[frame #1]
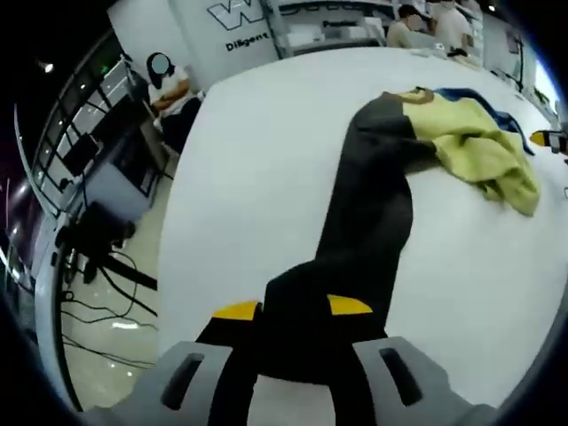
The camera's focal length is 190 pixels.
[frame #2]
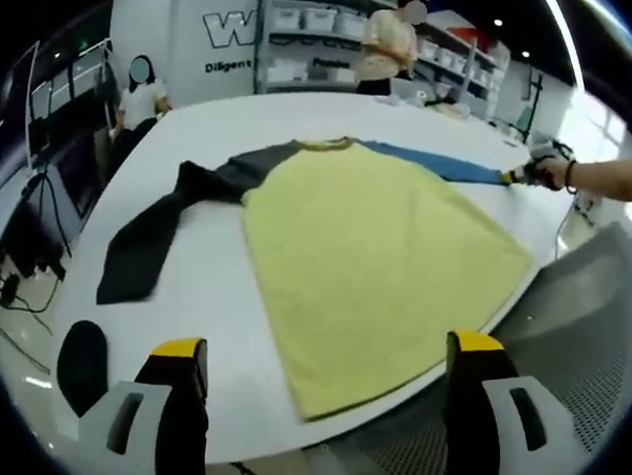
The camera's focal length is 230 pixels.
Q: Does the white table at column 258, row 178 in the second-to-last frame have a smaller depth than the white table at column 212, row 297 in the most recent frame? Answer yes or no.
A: no
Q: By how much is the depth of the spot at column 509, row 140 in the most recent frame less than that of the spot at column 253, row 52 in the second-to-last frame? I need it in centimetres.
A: 62.6 cm
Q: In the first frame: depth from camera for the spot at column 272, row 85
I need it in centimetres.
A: about 43.5 cm
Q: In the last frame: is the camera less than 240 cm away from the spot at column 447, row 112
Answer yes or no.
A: yes
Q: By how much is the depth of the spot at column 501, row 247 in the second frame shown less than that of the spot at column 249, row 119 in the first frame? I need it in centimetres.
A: 8.1 cm
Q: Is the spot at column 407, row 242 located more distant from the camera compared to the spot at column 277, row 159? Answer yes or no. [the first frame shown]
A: no
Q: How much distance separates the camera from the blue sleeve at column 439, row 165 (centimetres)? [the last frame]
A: about 42.3 cm
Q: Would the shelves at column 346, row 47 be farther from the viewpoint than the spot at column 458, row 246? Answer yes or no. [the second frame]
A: yes
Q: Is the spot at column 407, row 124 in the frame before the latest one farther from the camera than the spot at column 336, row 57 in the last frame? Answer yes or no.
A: no
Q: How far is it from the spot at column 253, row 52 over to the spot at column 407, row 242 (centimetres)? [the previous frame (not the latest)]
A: about 259.4 cm
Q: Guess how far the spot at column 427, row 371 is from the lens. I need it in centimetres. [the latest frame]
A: about 14.5 cm
